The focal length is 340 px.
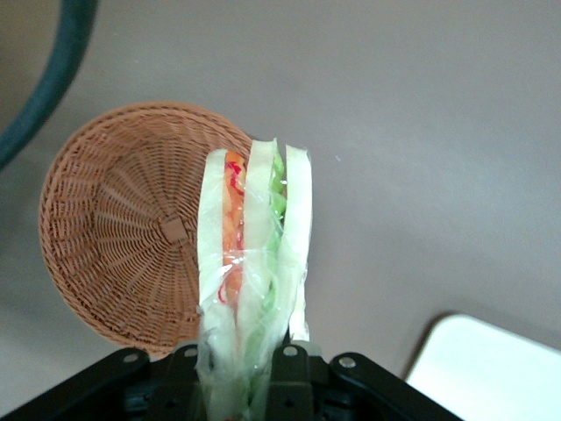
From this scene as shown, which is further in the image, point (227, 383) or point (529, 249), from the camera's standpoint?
point (529, 249)

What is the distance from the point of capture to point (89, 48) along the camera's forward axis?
1.331ft

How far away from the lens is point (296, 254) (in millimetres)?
135

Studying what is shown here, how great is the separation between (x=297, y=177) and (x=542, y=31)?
1.296ft

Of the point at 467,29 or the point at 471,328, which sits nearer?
the point at 467,29

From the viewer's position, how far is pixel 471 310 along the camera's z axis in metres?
0.422

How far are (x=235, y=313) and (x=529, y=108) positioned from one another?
423 mm

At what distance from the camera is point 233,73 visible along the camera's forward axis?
39.8 cm

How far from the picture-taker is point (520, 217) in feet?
1.314

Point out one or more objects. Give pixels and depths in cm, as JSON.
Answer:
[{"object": "sandwich", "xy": [255, 246], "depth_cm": 13.0}, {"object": "basket", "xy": [124, 238], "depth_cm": 42.4}]

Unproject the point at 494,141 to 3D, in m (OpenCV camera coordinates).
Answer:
(0.244, -0.085, 0.389)

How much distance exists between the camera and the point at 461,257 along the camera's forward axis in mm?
413

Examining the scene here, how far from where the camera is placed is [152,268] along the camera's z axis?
430 millimetres

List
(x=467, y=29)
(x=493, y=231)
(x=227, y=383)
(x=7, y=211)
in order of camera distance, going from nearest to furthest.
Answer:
(x=227, y=383), (x=467, y=29), (x=493, y=231), (x=7, y=211)

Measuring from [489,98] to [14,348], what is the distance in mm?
699

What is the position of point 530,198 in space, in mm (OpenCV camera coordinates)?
(291, -19, 396)

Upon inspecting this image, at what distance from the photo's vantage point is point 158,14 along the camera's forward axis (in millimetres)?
394

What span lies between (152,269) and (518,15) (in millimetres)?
513
